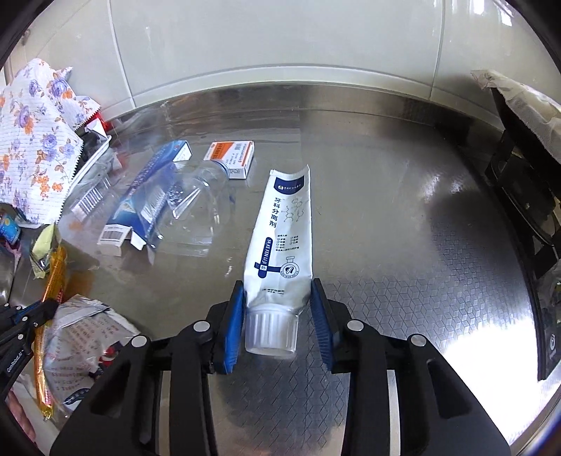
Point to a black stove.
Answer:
[519, 196]

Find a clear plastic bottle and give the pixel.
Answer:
(200, 203)

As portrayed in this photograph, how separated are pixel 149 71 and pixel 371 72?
0.394 m

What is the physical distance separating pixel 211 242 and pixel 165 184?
0.089m

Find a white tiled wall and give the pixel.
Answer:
(281, 42)

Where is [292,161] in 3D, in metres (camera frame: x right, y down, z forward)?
(0.014, -0.078, 0.232)

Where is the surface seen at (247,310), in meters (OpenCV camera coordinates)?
(-0.017, 0.040, 0.105)

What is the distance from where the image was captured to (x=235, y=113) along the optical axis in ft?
1.086

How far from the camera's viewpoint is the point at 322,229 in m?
0.173

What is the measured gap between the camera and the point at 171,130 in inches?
12.58

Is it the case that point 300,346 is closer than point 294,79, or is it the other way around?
point 300,346

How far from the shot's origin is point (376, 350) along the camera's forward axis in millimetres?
61

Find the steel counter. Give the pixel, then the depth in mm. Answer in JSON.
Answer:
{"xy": [403, 228], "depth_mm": 170}

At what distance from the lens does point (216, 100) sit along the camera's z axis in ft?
1.040

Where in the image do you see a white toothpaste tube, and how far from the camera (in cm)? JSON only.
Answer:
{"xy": [284, 232], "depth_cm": 14.5}

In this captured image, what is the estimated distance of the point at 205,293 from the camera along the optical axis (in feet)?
0.474

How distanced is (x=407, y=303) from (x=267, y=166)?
18.8 cm

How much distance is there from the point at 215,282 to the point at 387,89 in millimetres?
391

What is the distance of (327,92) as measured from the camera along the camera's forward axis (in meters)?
0.300

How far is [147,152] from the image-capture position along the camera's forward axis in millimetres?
281

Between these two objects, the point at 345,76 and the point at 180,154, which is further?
the point at 345,76

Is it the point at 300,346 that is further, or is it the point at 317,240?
the point at 317,240

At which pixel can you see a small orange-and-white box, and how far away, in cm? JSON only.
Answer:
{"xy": [233, 156], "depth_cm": 21.2}
